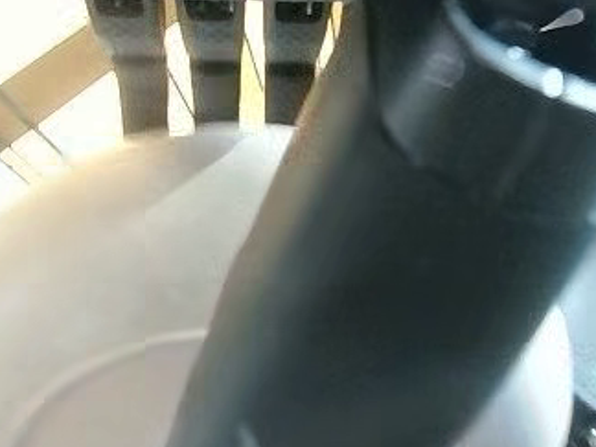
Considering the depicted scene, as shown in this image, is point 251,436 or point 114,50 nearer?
point 251,436

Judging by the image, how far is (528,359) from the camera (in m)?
0.121

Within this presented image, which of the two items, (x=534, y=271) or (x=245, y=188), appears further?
(x=245, y=188)

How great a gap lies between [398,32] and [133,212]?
7.6 cm

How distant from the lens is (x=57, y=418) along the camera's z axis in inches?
4.87

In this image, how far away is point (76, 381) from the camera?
0.119m

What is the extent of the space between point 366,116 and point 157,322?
0.072m

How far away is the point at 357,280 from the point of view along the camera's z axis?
64mm

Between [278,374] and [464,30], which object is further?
[278,374]

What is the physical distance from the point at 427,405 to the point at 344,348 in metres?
0.013

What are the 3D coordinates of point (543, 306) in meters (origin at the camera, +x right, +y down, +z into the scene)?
(0.028, 0.009, 0.066)

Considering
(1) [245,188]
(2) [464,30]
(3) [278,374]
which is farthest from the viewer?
(1) [245,188]

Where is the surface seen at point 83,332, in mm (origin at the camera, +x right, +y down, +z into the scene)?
(-44, 22, 116)

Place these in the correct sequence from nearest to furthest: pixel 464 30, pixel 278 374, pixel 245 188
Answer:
pixel 464 30
pixel 278 374
pixel 245 188

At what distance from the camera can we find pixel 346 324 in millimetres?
67

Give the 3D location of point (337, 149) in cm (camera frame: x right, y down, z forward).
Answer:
(0.4, -0.8, 6.2)

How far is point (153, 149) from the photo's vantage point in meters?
0.117

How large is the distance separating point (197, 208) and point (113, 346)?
3.3cm

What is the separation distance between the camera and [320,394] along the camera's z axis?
0.241ft

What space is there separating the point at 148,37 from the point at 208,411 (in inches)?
2.99

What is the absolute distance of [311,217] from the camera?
6.5cm

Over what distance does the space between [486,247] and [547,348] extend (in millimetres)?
78

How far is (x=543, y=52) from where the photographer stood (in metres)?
0.057
